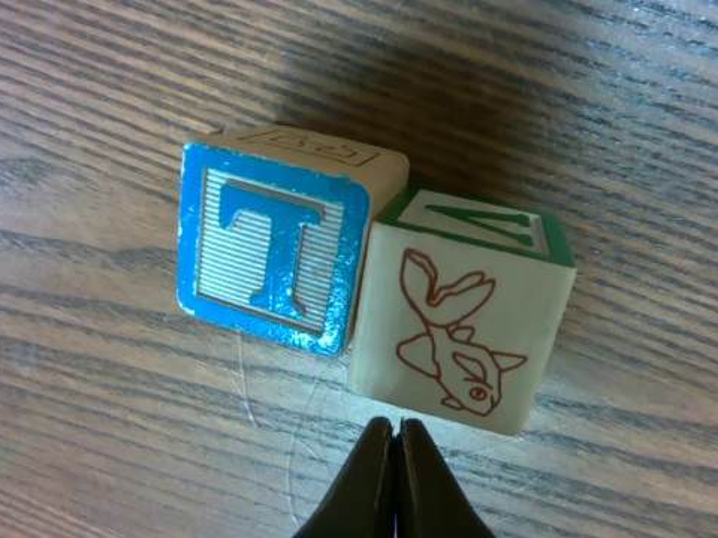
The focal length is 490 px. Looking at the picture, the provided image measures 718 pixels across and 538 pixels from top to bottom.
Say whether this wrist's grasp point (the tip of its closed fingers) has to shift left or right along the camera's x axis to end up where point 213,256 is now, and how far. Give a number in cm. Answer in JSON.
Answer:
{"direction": "left", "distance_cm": 3.0}

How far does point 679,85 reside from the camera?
7.9 centimetres

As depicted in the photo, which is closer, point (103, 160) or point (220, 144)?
point (220, 144)

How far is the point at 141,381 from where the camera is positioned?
5.45 inches

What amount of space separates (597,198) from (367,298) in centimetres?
4.9

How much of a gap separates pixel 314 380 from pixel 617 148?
8.5 cm

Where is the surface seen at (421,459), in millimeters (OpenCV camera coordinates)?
(10, 29, 73)

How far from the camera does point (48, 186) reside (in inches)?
4.84

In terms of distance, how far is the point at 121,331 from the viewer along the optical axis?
0.133 m

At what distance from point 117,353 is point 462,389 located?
0.336ft

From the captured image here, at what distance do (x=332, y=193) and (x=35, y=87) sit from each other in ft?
0.287

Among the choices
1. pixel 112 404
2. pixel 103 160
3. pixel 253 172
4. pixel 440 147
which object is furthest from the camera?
pixel 112 404

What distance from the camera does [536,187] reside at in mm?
91

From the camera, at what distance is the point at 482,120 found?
0.295 feet

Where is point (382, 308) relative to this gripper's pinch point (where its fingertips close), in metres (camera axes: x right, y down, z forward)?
(-0.003, -0.028, -0.020)

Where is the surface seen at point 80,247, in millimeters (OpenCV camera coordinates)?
(-70, -5, 127)

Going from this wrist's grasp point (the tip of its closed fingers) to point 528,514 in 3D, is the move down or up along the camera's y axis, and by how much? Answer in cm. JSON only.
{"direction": "down", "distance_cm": 2.7}

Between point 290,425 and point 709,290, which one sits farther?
point 290,425

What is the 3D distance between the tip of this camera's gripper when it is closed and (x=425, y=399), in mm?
21

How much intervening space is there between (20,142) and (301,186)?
0.293ft

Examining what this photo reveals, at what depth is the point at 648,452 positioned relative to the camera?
103mm

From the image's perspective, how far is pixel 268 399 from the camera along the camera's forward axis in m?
0.128

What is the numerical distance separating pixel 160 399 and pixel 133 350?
0.016 meters

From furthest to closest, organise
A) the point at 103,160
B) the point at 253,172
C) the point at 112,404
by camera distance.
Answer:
1. the point at 112,404
2. the point at 103,160
3. the point at 253,172

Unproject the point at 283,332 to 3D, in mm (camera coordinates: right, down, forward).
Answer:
(-12, 10, 81)

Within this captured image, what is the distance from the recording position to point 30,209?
127mm

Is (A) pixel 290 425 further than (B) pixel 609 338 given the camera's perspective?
Yes
